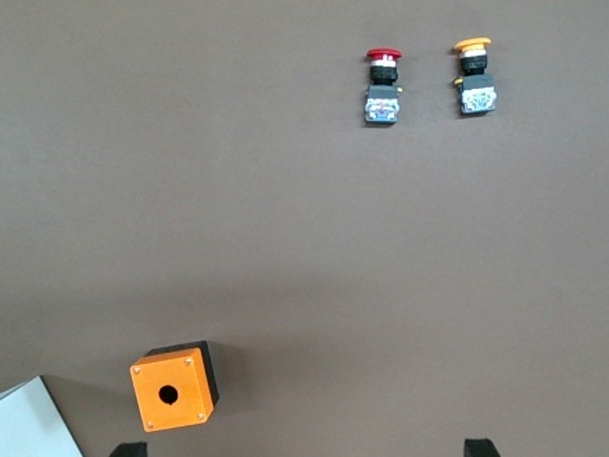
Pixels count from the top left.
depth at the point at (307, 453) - 65.2 centimeters
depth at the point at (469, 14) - 59.3 centimeters
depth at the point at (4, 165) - 65.2 centimeters
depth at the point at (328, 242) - 62.7 centimeters
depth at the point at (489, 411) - 62.8 centimeters
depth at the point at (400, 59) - 60.3 centimeters
